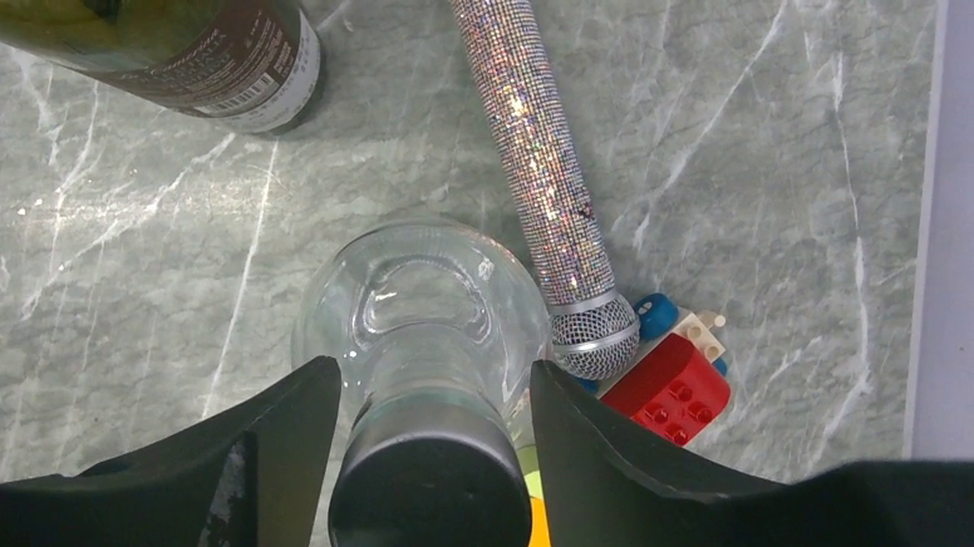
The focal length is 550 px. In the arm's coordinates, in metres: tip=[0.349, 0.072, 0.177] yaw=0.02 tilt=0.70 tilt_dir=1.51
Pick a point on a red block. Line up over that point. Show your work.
Red block: at (669, 390)
Spot straight below the gripper: (430, 366)
Gap right in the image: about 0.122 m
Gap up in the image: about -0.048 m
Image right, in the arm's axes = (cos(yaw), sin(yaw)) = (cos(0.02), sin(0.02)) = (1.000, 0.020)
Image up, in the arm's axes = (-sin(yaw), cos(yaw)) = (-0.020, 1.000)
Move = gap right * image right + gap up * image up = 0.122 * (1.000, 0.020) + (-0.048) * (-0.020, 1.000) = (0.123, -0.046) m
New position = tip + move = (0.349, 0.072) + (0.123, -0.046) = (0.472, 0.026) m
Distance to move = sqrt(0.123^2 + (-0.046)^2) = 0.131 m
Already lined up (within 0.02 m)? 0.131 >= 0.02, so no
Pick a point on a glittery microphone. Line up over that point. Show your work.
Glittery microphone: at (539, 164)
Spot straight below the gripper: (430, 366)
Gap right in the image: about 0.058 m
Gap up in the image: about 0.064 m
Image right, in the arm's axes = (cos(yaw), sin(yaw)) = (cos(0.02), sin(0.02)) = (1.000, 0.020)
Image up, in the arm's axes = (-sin(yaw), cos(yaw)) = (-0.020, 1.000)
Move = gap right * image right + gap up * image up = 0.058 * (1.000, 0.020) + 0.064 * (-0.020, 1.000) = (0.057, 0.065) m
New position = tip + move = (0.349, 0.072) + (0.057, 0.065) = (0.406, 0.137) m
Distance to move = sqrt(0.057^2 + 0.065^2) = 0.086 m
Already lined up (within 0.02 m)? 0.086 >= 0.02, so no
